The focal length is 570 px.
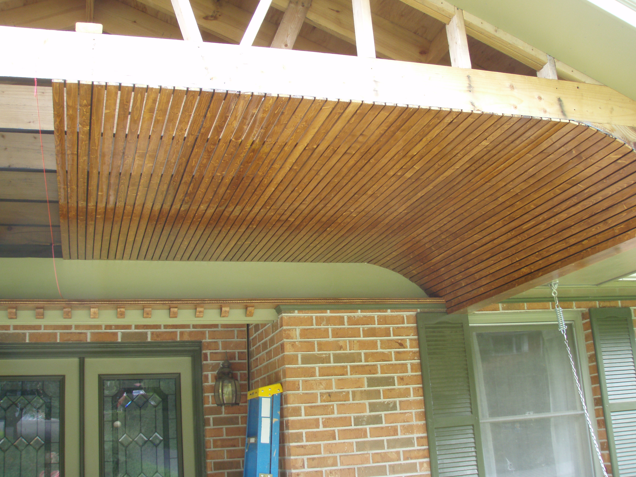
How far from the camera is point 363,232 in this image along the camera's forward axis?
12.1 ft

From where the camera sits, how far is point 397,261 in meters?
4.28

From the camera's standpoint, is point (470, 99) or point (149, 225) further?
point (149, 225)

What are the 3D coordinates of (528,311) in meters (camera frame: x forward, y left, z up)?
(4.54, -1.67, -0.58)

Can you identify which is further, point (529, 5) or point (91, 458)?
point (91, 458)

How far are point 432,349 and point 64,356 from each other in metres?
2.73

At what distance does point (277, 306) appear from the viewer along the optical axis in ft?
13.2

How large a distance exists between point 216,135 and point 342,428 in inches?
94.3

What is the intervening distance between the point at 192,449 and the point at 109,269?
1513 millimetres

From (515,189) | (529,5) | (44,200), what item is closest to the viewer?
(529,5)

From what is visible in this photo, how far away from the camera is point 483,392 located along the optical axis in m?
4.42

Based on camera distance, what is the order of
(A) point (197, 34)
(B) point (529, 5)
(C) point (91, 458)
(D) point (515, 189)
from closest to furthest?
(A) point (197, 34), (B) point (529, 5), (D) point (515, 189), (C) point (91, 458)

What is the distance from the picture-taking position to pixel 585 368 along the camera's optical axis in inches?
180

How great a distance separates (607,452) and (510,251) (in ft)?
6.64

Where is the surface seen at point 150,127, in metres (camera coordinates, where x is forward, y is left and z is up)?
(2.20, 0.64, 0.42)

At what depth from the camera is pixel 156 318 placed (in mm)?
3890

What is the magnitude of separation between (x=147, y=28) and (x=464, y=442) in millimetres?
3501

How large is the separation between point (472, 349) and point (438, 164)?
7.29 feet

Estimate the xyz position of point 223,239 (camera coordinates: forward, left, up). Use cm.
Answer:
(368, 61, -1)

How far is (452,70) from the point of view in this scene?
2266 mm

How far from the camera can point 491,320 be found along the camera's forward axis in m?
4.52

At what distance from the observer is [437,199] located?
3.15m
